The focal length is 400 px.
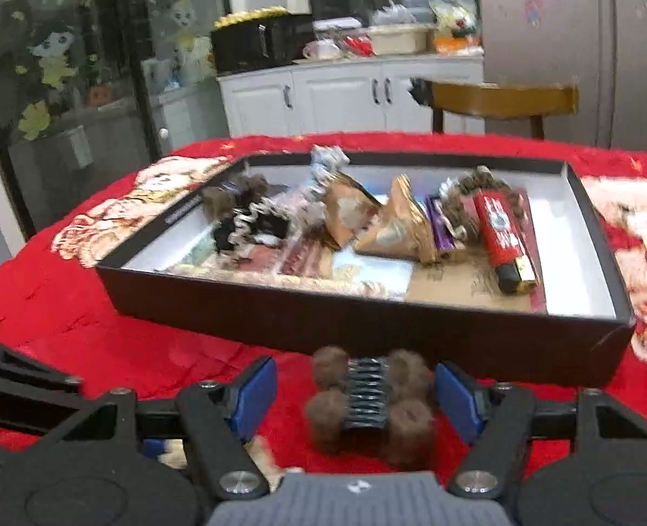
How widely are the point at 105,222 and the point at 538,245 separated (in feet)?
1.468

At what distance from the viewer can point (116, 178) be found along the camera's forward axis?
1684mm

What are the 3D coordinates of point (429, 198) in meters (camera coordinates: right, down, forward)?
(0.084, -0.052, 0.314)

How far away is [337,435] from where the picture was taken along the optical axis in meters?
0.134

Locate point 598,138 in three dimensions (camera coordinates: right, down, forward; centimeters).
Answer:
(89.7, -41.8, 106.6)

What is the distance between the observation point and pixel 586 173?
0.356 m

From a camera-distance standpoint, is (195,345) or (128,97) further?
(128,97)

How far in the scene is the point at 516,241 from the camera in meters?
0.225

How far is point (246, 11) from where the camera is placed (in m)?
2.061

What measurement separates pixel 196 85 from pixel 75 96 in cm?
78.4

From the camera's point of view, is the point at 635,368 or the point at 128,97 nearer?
the point at 635,368

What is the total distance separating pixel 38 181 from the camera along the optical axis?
1.310 meters

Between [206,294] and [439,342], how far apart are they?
0.125 metres

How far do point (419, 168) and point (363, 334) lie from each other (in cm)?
21.3

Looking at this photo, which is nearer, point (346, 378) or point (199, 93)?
point (346, 378)

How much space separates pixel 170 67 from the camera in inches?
72.44

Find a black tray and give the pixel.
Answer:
(501, 351)

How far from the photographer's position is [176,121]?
1961mm
